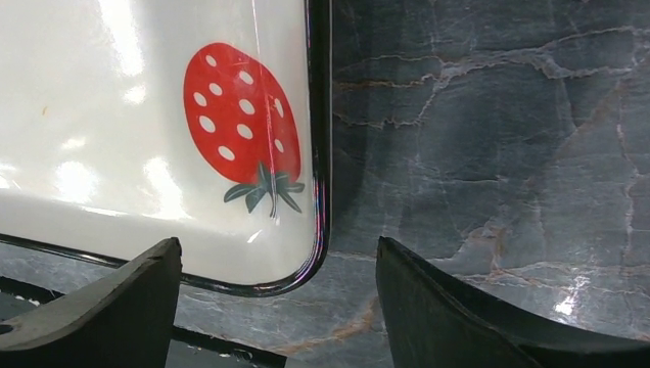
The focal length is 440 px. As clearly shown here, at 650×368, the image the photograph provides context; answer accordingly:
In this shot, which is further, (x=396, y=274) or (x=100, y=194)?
(x=100, y=194)

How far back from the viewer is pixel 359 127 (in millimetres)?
140

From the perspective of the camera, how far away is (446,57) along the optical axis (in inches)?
4.78

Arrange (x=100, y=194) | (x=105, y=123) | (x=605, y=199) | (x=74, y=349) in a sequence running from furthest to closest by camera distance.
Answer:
1. (x=100, y=194)
2. (x=105, y=123)
3. (x=605, y=199)
4. (x=74, y=349)

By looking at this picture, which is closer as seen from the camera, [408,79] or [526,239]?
[408,79]

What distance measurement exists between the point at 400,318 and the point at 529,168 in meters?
0.06

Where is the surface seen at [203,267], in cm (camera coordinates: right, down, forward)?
(-5.1, 3.5, 17.9)

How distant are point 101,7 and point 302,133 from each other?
7.4cm

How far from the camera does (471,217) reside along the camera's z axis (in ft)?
0.49

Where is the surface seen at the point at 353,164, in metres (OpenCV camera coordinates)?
(0.009, -0.007, 0.148)

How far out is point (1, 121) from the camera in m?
0.17

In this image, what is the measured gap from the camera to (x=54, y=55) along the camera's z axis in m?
0.14

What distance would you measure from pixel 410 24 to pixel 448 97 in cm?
2.3

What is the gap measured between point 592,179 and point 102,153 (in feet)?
0.55

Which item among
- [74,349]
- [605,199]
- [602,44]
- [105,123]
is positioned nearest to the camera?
[74,349]

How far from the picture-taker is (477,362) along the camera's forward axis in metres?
0.07

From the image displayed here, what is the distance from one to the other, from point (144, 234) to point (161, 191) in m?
0.03

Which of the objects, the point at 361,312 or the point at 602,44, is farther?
the point at 361,312

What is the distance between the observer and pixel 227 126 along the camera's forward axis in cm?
14.6

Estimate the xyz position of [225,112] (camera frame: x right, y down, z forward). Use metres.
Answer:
(-0.033, -0.023, 0.143)

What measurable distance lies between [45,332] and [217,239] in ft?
0.36

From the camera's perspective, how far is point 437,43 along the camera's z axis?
0.392 ft

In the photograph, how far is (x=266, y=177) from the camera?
6.10 inches
